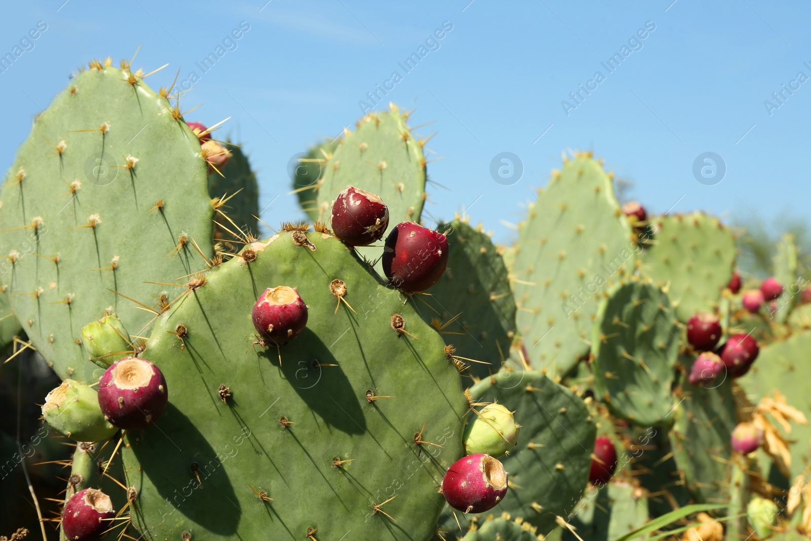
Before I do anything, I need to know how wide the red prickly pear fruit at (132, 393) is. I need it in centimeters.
around 4.2 cm
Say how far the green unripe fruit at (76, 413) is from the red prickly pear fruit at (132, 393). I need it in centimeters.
around 8.0 cm
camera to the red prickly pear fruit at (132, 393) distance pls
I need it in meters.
around 0.489 m
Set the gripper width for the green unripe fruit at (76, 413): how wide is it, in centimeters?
around 3.5 cm
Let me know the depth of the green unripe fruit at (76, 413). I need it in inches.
around 21.5 in
